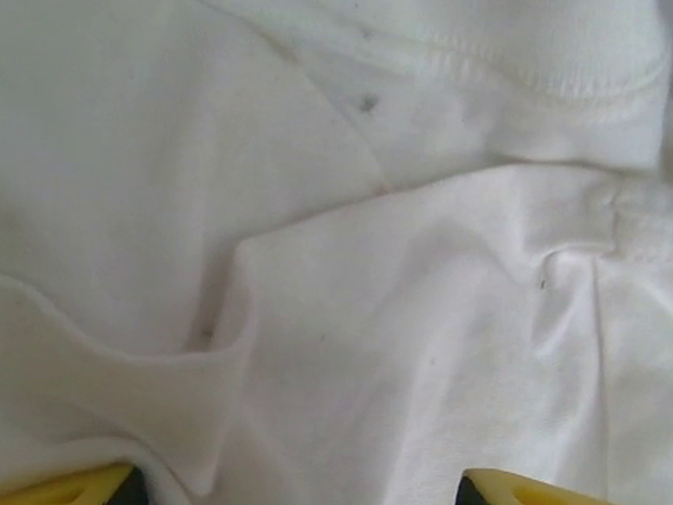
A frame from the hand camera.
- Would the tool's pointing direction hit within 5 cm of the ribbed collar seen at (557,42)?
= No
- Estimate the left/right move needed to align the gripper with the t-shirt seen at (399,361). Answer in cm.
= right 2.0
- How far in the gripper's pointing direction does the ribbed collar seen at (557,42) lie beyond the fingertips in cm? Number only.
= 5.2
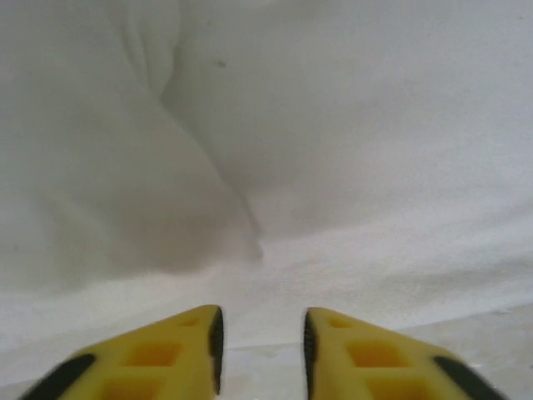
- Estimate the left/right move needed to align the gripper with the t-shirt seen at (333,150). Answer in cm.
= right 2.2
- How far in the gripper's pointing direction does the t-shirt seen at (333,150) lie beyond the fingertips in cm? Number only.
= 3.4
